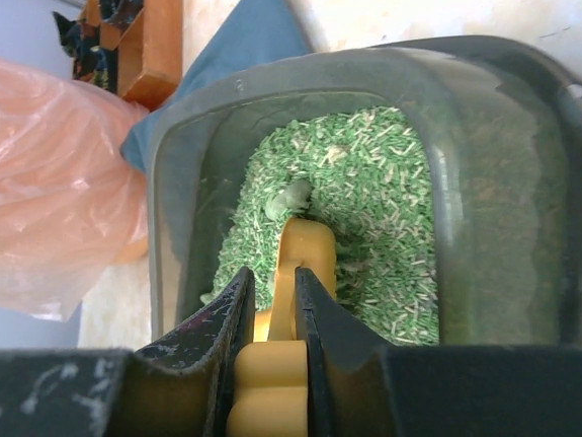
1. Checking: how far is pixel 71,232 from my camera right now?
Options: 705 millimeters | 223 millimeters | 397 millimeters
397 millimeters
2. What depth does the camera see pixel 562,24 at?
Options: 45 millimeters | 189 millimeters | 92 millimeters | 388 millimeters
189 millimeters
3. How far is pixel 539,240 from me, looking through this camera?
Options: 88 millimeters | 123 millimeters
123 millimeters
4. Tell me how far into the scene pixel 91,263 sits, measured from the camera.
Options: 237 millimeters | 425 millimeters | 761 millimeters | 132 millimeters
425 millimeters
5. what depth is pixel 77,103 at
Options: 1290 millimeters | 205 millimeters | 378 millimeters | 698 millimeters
378 millimeters
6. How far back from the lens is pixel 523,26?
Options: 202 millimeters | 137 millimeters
202 millimeters
